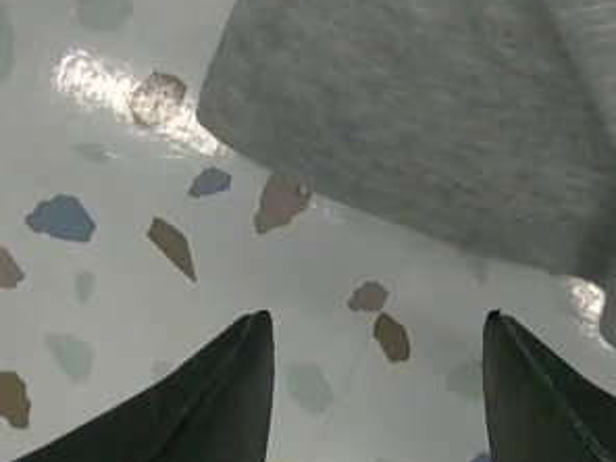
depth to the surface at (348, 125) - 0.20 m
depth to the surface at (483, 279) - 0.20 m
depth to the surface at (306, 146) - 0.20 m
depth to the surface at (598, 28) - 0.16 m
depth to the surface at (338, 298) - 0.21 m
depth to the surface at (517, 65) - 0.19 m
